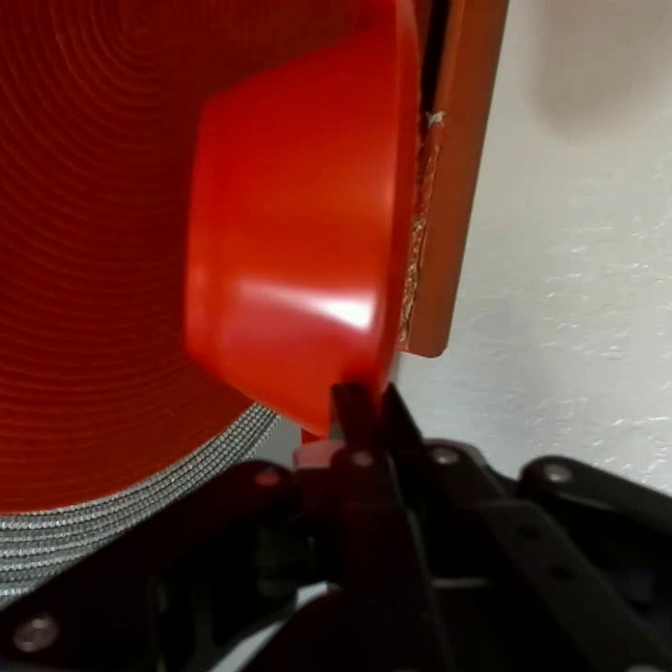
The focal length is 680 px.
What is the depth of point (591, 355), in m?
0.420
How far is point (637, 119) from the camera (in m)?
0.388
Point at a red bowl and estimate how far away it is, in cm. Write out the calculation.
Pixel: (305, 141)
Endpoints: (286, 415), (312, 54)
Size in pixels = sqrt((312 - 286)**2 + (415 - 54)**2) = 362 px
True size ~ 9.2 cm
Depth = focal length * true size / size in pixels = 680 * 9.2 / 362 = 17.3 cm
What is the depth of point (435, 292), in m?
0.446
